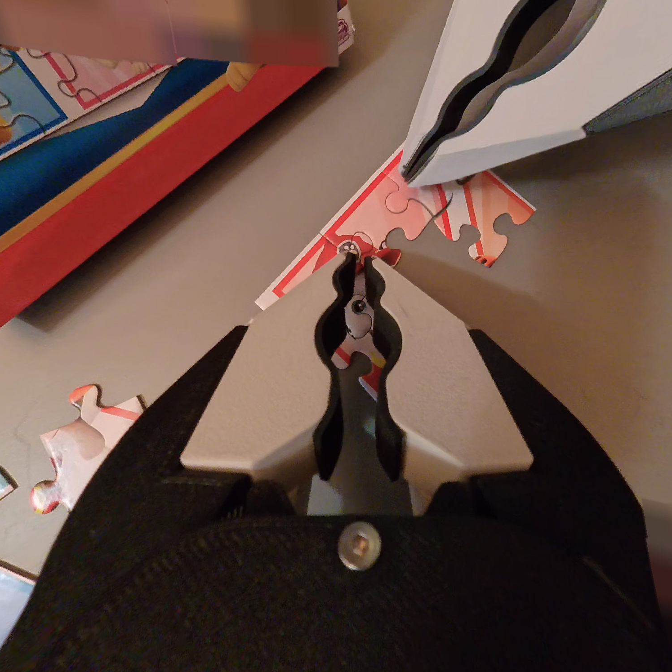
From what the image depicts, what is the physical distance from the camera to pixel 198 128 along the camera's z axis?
0.12 meters

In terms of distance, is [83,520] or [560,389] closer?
[83,520]

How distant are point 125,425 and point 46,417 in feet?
0.09

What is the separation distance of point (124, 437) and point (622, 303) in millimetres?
193

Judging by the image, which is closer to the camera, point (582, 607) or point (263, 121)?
point (582, 607)

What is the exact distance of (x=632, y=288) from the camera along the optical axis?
15.6cm

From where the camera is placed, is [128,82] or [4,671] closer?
[4,671]

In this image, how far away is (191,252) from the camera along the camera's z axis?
0.491 ft

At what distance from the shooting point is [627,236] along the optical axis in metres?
0.16

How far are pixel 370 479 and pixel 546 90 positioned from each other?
0.470 ft

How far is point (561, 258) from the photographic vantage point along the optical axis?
15.6 cm

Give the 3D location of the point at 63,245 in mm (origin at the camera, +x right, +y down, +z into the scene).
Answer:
(-88, -31, 124)

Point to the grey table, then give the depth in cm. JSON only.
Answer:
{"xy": [611, 334], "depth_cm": 15.4}

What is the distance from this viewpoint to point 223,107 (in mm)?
124

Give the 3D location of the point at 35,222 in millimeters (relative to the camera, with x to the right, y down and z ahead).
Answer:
(-89, -35, 114)

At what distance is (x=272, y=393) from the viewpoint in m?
0.08

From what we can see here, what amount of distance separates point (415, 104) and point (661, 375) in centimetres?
16.8

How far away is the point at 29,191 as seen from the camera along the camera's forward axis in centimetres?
10.7
